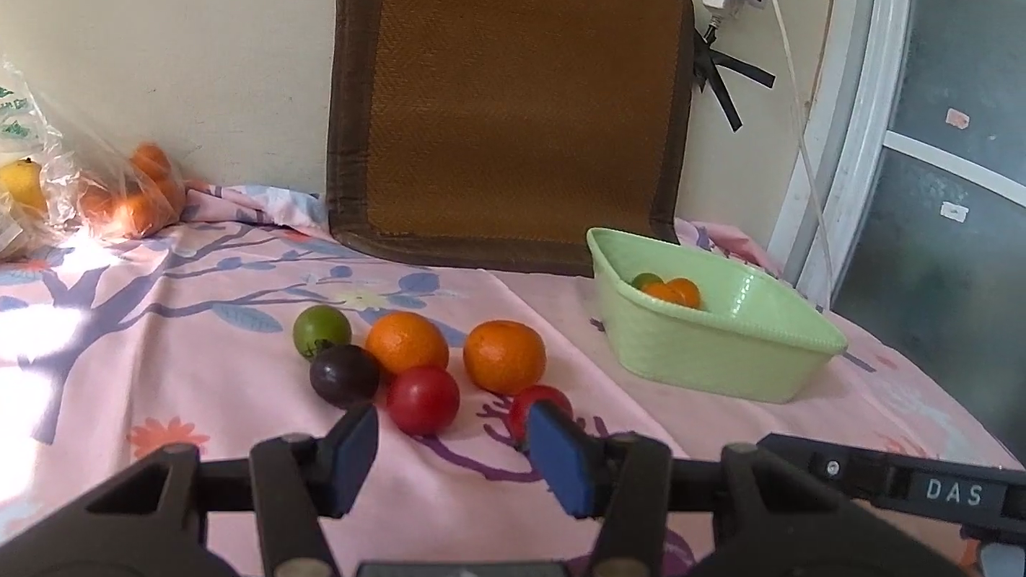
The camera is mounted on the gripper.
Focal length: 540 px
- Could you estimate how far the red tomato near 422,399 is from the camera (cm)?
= 20.7
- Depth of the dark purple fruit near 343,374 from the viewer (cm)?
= 21.3
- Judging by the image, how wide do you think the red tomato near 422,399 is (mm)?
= 30
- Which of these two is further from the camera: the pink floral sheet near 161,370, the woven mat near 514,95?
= woven mat
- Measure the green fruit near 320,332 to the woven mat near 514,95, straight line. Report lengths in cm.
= 33.4
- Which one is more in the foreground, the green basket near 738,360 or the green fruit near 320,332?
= green fruit
